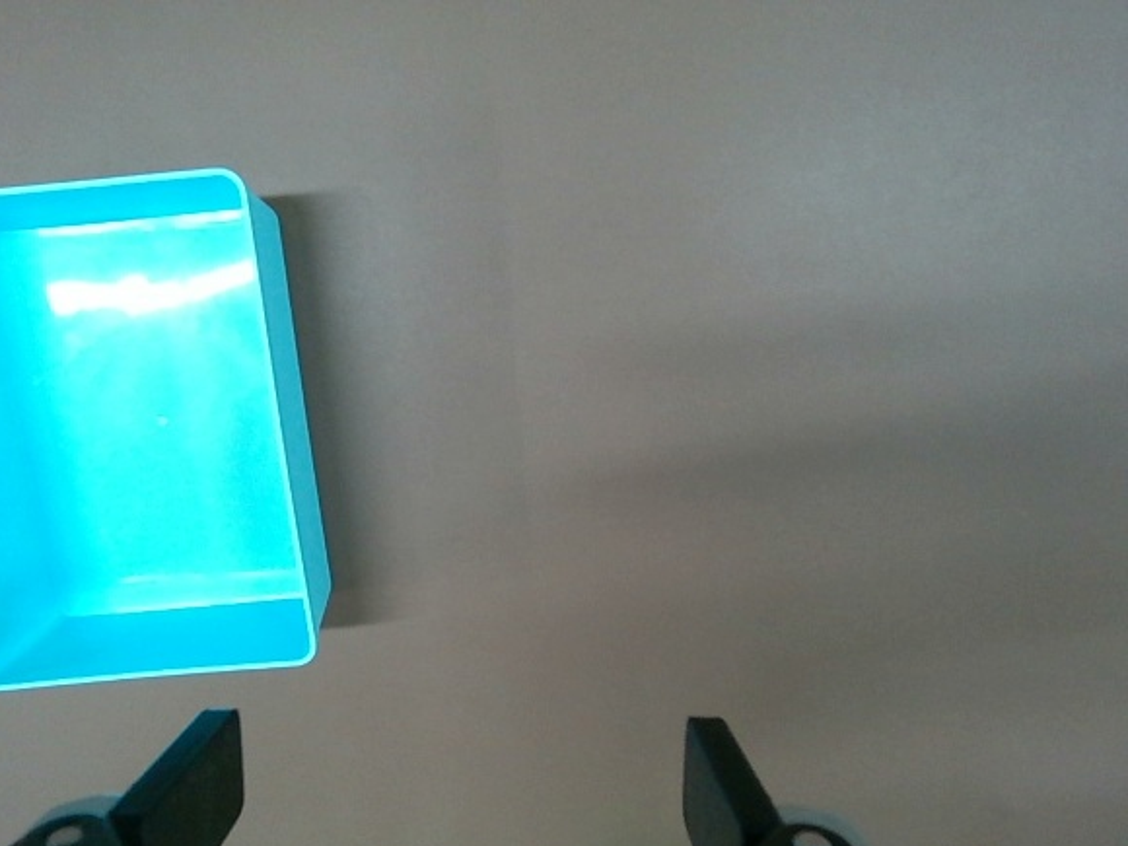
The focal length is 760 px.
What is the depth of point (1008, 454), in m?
0.595
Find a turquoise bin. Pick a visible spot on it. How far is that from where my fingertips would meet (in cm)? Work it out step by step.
Where the fingertips would meet: at (464, 760), depth ~ 16.4 cm
Turquoise bin: at (92, 354), depth ~ 56.1 cm
Ahead = object depth - fingertip depth = 56.1 - 16.4 = 39.7 cm
Right of the fingertips ~ -30.4 cm
Down from the fingertips ~ -15.2 cm
Straight-line distance = sqrt(ahead**2 + right**2 + down**2) = sqrt(39.7**2 + (-30.4)**2 + (-15.2)**2) = 52.3 cm
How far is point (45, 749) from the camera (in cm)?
63.3
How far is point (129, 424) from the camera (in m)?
0.573
